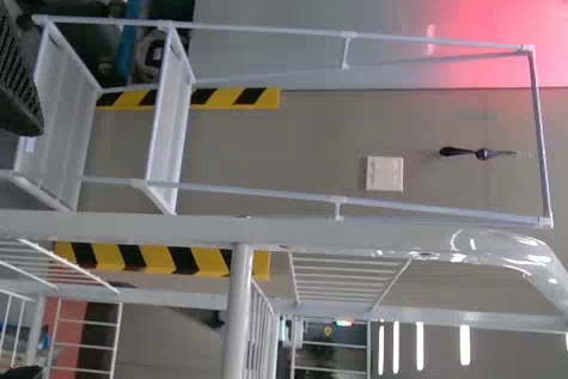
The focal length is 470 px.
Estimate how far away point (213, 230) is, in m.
0.27
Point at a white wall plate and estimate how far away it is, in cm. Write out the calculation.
Pixel: (383, 173)
Edge pixels: (364, 174), (403, 174)
Size in the image = 403 − 364 = 39 px
Real size ≈ 12.8 cm
Depth = focal length × real size ÷ size in the image = 470 × 12.8 ÷ 39 = 154.3 cm
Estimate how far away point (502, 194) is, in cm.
147.7
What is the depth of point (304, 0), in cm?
186.9
